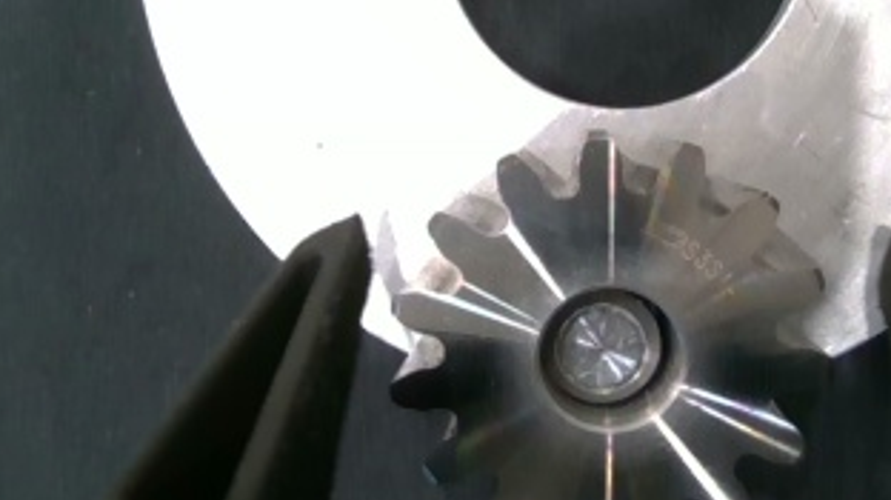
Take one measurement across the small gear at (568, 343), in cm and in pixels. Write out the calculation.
Real size ≈ 4.9 cm
Opposite edges: (421, 335), (823, 359)
Apparent size = √((823 − 421)² + (359 − 335)²) = 403 px
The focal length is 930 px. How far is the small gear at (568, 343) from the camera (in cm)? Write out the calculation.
Depth = focal length × real size / apparent size = 930 × 4.9 / 403 = 11.3 cm
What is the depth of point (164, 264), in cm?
14.5
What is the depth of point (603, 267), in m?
0.110
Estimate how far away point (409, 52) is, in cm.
13.1
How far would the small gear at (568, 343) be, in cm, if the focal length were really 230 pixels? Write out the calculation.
Depth = focal length × real size / apparent size = 230 × 4.9 / 403 = 2.8 cm
